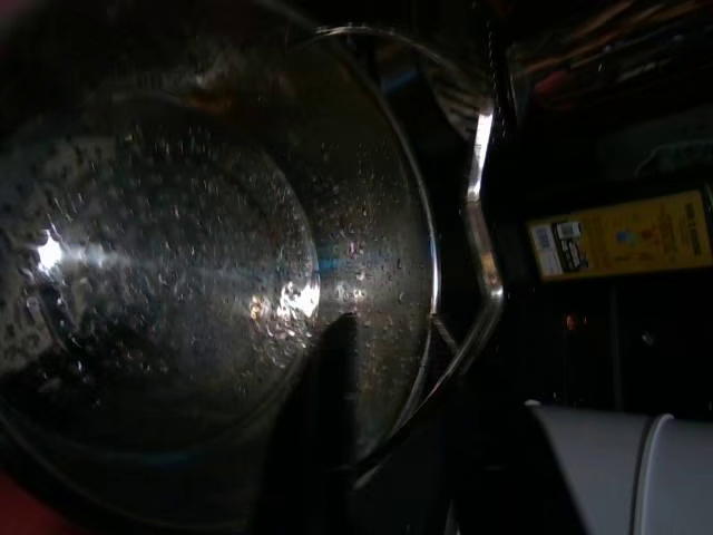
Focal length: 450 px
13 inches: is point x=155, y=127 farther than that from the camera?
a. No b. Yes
a. No
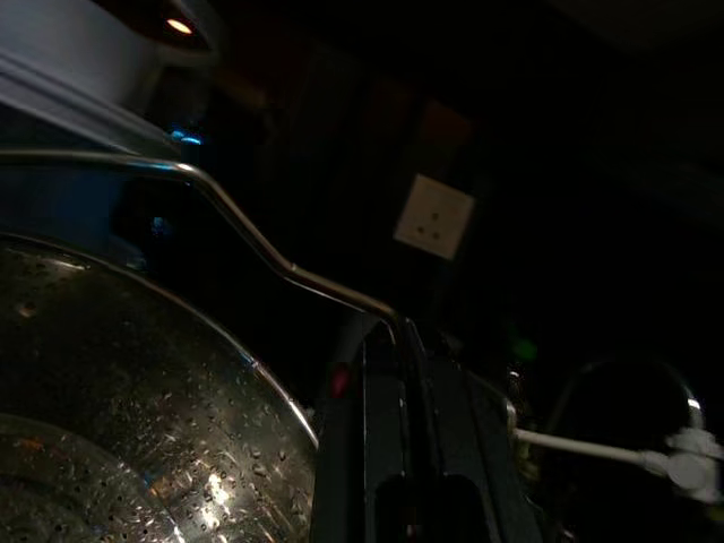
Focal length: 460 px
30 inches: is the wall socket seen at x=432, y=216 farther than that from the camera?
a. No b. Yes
a. No
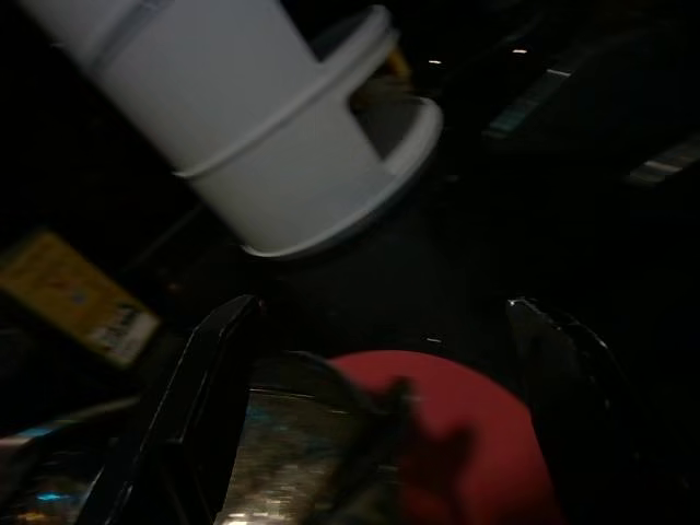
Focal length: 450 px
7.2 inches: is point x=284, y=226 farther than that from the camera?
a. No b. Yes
b. Yes
